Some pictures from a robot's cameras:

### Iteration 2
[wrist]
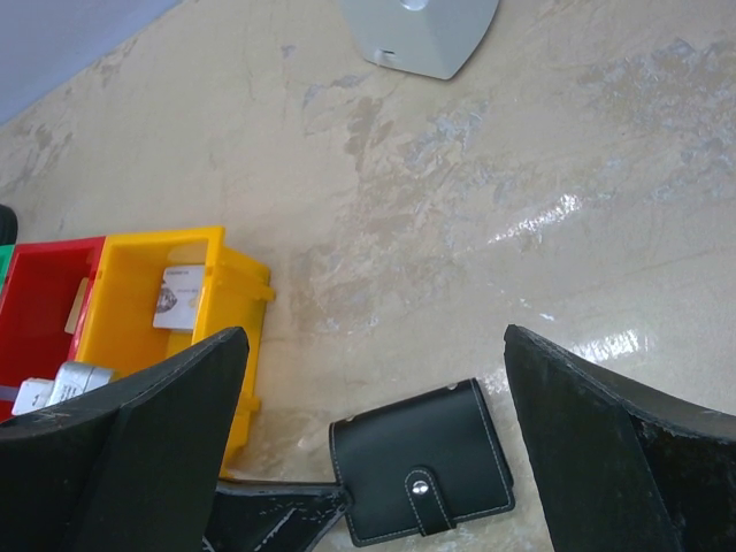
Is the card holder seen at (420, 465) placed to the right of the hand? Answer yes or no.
Yes
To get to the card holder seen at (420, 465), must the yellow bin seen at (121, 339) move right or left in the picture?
right
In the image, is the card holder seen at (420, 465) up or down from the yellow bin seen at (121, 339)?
down

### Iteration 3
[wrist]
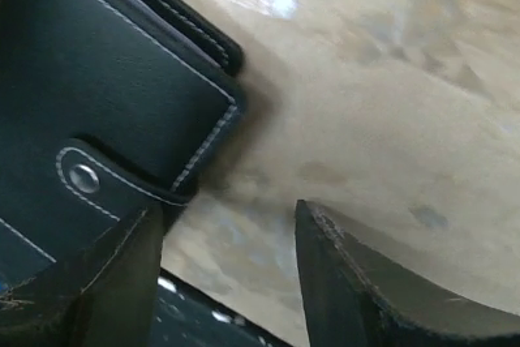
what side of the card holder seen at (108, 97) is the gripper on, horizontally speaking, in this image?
right
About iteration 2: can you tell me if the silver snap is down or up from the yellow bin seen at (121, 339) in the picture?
down
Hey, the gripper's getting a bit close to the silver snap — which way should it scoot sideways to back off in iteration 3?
right
